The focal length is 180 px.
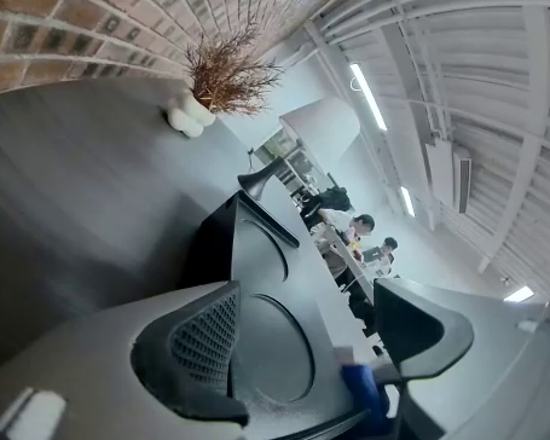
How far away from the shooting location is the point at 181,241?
220 millimetres

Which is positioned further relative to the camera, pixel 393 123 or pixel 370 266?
pixel 393 123

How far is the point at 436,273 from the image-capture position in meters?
3.157

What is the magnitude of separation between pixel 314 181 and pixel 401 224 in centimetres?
241.2

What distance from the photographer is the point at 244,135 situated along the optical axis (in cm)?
344.8

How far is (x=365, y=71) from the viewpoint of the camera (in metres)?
2.145

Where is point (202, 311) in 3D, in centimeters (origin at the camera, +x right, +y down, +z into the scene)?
(-3.2, 4.0, 7.7)

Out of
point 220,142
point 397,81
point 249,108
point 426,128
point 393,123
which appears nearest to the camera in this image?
point 249,108

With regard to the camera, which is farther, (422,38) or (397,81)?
(397,81)

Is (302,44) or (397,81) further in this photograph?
(302,44)

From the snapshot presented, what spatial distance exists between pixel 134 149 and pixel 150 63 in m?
0.559

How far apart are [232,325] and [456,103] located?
9.179 ft

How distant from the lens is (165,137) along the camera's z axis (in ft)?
1.010

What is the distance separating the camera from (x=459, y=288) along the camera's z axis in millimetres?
2734

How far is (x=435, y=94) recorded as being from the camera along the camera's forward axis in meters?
1.276

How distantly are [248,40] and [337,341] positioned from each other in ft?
2.262

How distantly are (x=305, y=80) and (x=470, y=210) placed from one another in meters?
3.972

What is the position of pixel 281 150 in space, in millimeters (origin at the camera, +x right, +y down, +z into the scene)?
(112, -1537, 3848)

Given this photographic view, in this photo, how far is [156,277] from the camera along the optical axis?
0.165m

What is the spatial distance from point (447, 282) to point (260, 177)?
4.755 meters

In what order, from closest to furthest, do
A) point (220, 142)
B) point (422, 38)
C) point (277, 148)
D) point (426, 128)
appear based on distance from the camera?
point (220, 142) < point (422, 38) < point (426, 128) < point (277, 148)

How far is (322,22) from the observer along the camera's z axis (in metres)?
1.779

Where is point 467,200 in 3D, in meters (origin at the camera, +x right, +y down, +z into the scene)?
(3.061, -0.180, 1.984)
